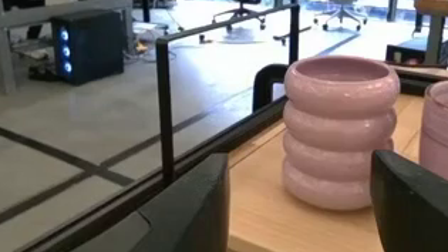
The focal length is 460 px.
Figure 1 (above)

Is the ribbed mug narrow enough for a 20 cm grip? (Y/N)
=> Y.
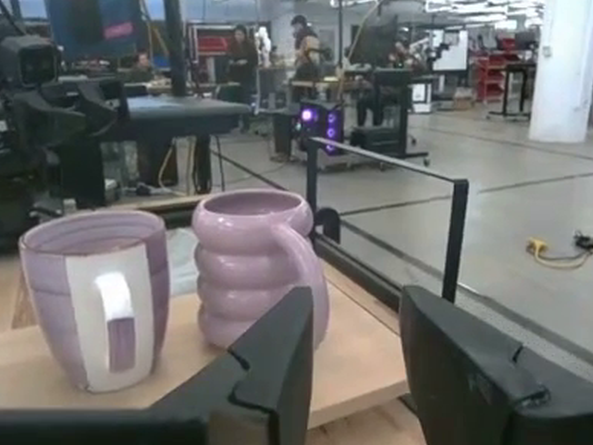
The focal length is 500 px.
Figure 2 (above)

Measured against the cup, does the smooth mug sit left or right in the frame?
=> Right.
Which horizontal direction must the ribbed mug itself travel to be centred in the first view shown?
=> Left.
